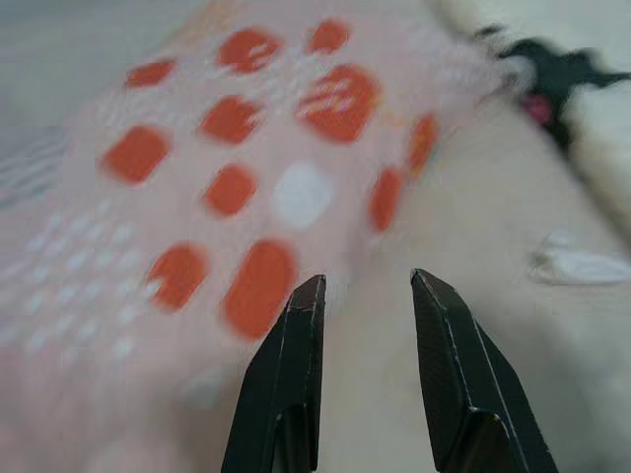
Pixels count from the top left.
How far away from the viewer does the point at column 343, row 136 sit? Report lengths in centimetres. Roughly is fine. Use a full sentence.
Relative to the camera, the point at column 343, row 136 sits at a depth of 35 centimetres.
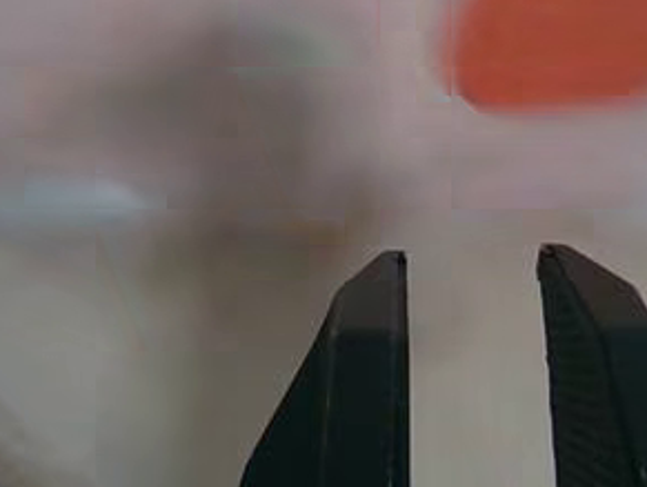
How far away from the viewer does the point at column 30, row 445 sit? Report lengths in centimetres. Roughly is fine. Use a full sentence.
Relative to the camera, the point at column 30, row 445 sits at a depth of 31 centimetres.
